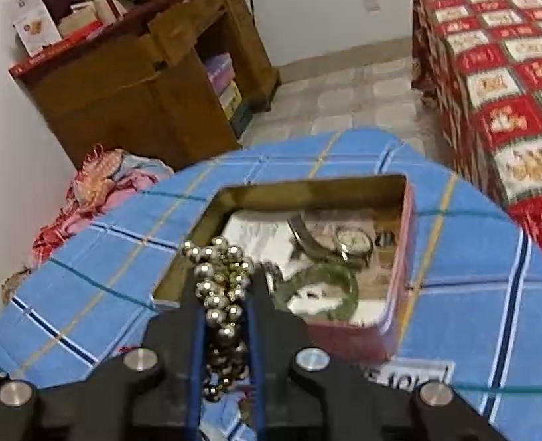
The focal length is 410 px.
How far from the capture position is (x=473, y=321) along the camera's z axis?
243mm

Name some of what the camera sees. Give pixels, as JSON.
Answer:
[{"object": "bead chain", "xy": [224, 310]}]

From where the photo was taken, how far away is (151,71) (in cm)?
119.4

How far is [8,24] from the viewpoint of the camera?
121.1cm

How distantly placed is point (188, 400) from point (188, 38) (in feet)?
4.731

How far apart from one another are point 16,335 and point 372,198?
418mm

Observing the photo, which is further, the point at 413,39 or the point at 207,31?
the point at 207,31

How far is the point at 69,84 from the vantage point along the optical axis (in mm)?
1270

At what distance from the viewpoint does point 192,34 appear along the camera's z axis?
1352 millimetres

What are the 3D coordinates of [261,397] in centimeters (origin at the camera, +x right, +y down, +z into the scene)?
(-0.1, 3.4, 7.4)

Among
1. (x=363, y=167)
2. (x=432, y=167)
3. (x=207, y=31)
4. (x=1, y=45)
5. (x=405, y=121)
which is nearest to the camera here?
(x=432, y=167)

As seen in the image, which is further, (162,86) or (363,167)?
(162,86)

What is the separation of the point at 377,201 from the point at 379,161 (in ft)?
0.255

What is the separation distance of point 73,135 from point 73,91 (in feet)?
0.672

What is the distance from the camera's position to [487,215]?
1.014 feet

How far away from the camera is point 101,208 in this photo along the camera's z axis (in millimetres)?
1284

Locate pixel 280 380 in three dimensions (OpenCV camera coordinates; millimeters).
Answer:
(2, 32, 77)

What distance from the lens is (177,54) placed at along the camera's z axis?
4.004ft
